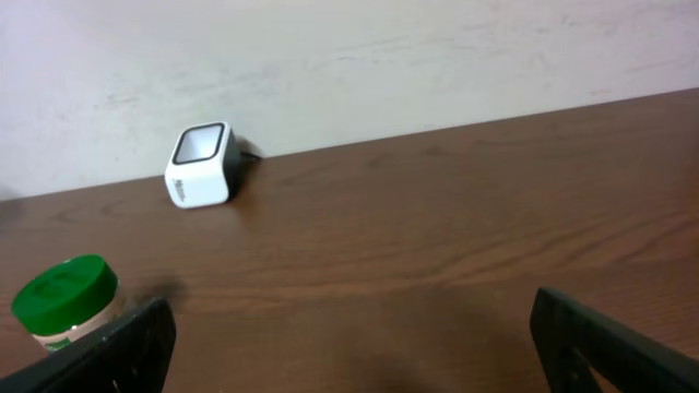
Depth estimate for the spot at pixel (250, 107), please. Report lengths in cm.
The depth is 57.6 cm.
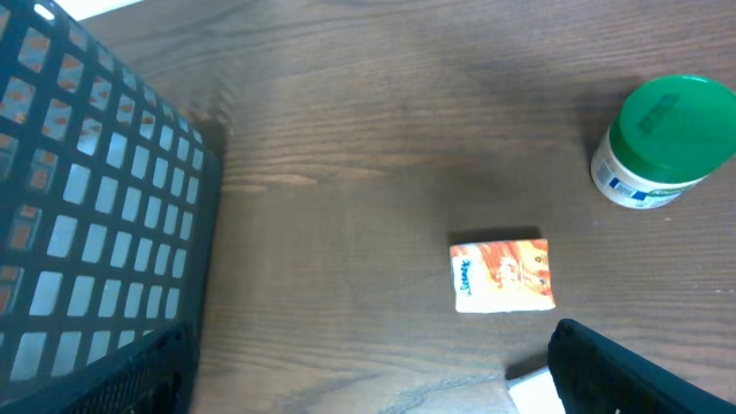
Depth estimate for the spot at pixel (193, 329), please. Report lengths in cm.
The depth is 36.7 cm.
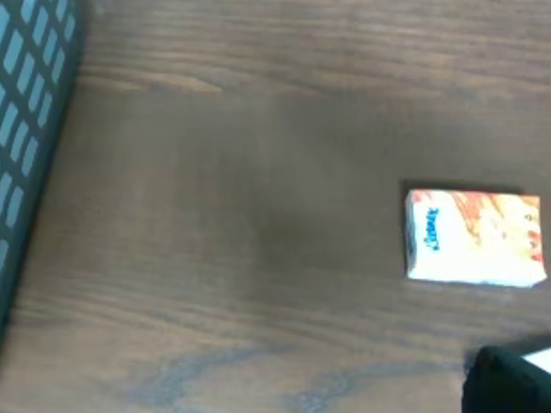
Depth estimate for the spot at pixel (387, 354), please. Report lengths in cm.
The depth is 36.7 cm.
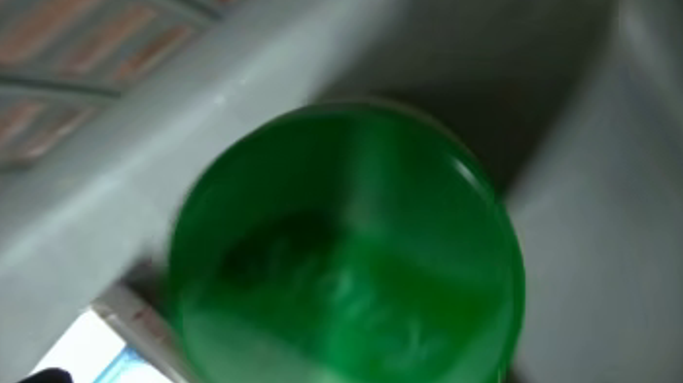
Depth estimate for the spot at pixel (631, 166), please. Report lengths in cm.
The depth is 17.8 cm.
